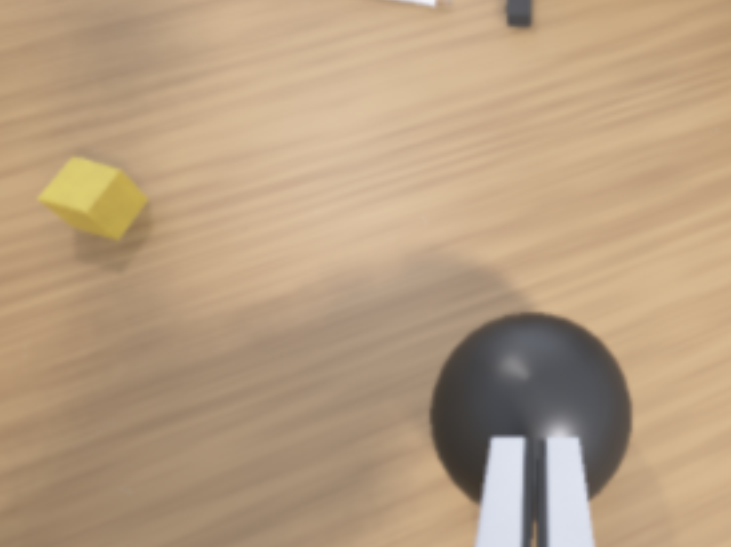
the ball at [529, 398] depth value: 16.2 centimeters
the cube at [94, 198] depth (from camera): 29.1 centimeters
camera-to-surface at [516, 249] distance: 25.9 centimeters
camera-to-surface at [268, 169] distance: 31.1 centimeters
closest to lens, the surface at [153, 433] or the surface at [588, 30]: the surface at [153, 433]
